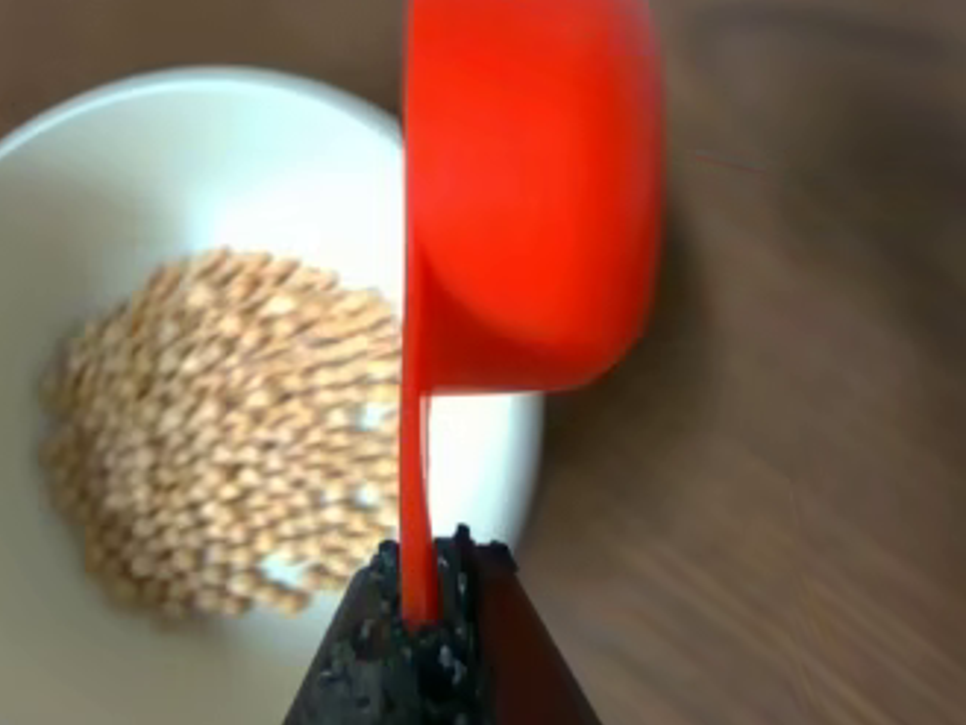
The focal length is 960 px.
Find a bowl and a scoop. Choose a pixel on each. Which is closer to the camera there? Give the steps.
Bowl: at (189, 159), depth ≈ 26.2 cm
Scoop: at (535, 68), depth ≈ 9.8 cm
Compare the depths: 9.8 < 26.2
Answer: scoop
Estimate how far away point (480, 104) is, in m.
0.10
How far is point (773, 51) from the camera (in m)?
0.33
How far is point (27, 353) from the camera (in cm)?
27.9
